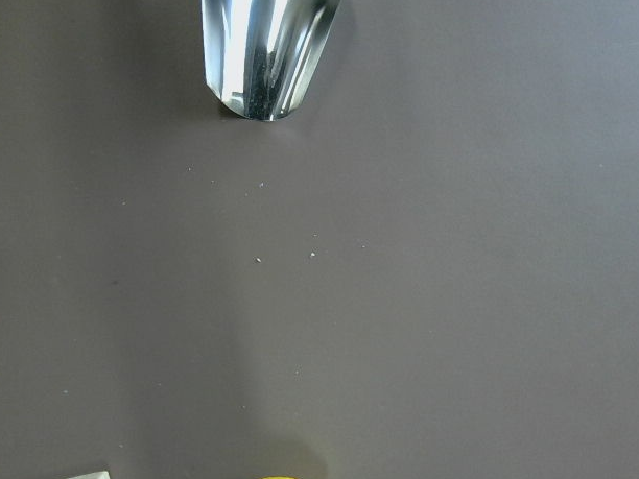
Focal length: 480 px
Taking depth into account, the spot at (x=535, y=378) and the spot at (x=631, y=56) are 10 inches apart.
The Euclidean distance from the spot at (x=197, y=194) to the spot at (x=545, y=460) measures 13 inches.
Seen from the camera, the spot at (x=631, y=56) lies at a depth of 14 inches.
In camera coordinates, the spot at (x=362, y=106) has a depth of 14 inches.
